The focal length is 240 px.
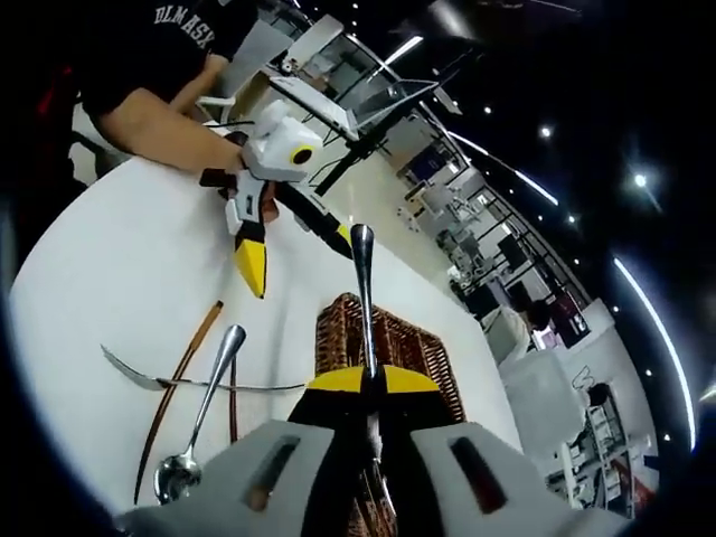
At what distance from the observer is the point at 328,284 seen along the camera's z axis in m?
0.370

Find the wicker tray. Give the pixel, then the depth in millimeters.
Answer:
[416, 349], 362 millimeters

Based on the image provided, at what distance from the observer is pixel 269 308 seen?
255 millimetres

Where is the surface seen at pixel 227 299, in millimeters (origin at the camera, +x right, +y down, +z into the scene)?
(-153, 40, 217)

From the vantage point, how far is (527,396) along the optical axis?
686 mm

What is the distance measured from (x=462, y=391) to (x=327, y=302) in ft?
1.293

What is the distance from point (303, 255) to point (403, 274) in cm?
31.5

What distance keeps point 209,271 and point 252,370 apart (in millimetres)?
116

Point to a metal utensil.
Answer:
(364, 293)

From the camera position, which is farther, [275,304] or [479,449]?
[275,304]

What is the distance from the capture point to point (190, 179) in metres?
0.251

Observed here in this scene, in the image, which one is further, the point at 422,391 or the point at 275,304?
the point at 275,304

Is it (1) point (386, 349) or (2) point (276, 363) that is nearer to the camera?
(2) point (276, 363)

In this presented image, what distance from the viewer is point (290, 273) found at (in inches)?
12.51

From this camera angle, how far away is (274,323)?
248 mm

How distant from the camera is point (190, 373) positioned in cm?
14.0

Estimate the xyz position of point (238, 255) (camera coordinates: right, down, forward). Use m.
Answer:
(-0.116, -0.005, 0.185)

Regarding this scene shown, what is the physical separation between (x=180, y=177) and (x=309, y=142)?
0.679ft

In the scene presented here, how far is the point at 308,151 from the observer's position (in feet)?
0.722
